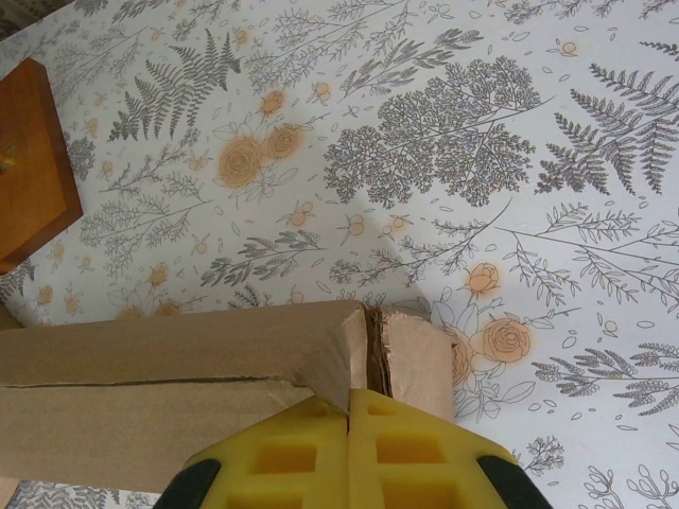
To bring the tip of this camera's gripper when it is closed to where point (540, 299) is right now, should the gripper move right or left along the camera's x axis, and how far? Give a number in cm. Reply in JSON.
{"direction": "right", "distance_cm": 11.7}

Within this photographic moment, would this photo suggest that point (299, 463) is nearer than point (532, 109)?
Yes

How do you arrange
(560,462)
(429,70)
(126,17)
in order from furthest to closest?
(126,17)
(429,70)
(560,462)

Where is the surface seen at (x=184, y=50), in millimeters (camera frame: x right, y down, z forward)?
(-152, -196, 394)

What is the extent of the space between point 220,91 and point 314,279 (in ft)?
0.648

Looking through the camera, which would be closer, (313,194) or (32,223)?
(313,194)

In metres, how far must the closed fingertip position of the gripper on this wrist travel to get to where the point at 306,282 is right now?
0.211

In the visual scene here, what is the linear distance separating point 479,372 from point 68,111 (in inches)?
18.78

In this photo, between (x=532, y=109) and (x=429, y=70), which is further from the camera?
(x=429, y=70)

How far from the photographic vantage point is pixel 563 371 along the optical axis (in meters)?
0.235

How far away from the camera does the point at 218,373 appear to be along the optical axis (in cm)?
8.6

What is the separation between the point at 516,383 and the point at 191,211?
0.917 ft

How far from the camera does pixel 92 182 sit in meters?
0.404

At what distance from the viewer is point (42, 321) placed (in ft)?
1.286

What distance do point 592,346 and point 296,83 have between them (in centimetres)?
28.4

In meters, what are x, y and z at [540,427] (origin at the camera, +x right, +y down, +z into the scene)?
(0.113, 0.099, 0.233)

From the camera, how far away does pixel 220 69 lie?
37.3cm

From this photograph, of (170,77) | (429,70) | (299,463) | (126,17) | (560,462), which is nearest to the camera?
(299,463)

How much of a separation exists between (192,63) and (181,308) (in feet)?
0.753

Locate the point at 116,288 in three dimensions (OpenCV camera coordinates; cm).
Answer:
(-20.2, 3.1, 36.6)

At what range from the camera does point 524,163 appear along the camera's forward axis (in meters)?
0.264

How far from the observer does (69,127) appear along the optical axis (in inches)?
17.05

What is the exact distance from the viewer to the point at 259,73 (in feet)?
1.166

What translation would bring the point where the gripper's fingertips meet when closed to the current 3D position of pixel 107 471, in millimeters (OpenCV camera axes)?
(-62, 21, 12)

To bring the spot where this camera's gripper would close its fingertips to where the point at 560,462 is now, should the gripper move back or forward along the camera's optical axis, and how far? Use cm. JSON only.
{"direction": "forward", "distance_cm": 13.3}

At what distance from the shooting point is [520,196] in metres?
0.261

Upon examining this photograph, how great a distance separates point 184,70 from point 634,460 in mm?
450
